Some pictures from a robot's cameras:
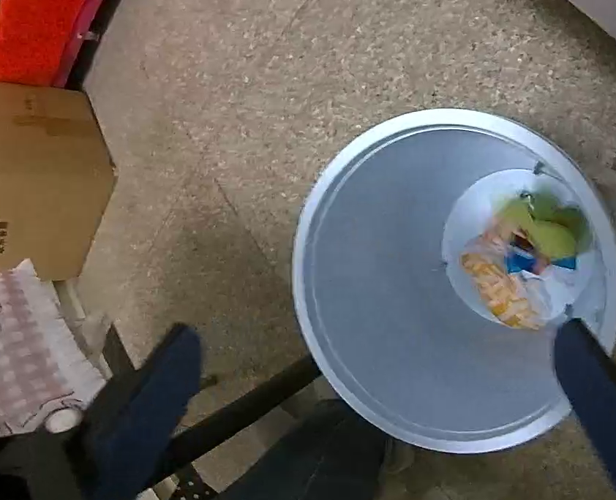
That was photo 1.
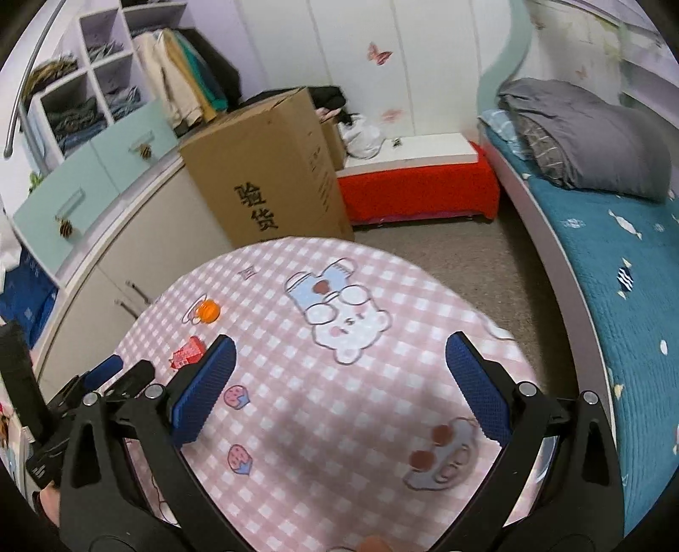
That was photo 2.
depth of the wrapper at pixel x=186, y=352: 25.0cm
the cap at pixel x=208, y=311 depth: 30.7cm
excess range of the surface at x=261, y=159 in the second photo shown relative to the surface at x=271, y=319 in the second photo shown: 49.0cm
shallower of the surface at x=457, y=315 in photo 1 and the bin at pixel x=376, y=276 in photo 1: The bin at pixel x=376, y=276 in photo 1
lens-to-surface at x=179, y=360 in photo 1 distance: 10.9cm
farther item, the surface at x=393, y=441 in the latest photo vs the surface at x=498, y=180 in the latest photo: The surface at x=498, y=180 in the latest photo
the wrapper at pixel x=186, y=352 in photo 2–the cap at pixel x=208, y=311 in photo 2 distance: 7.0cm
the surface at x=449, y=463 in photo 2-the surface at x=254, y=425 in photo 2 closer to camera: The surface at x=449, y=463 in photo 2
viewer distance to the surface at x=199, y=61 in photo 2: 73.9cm
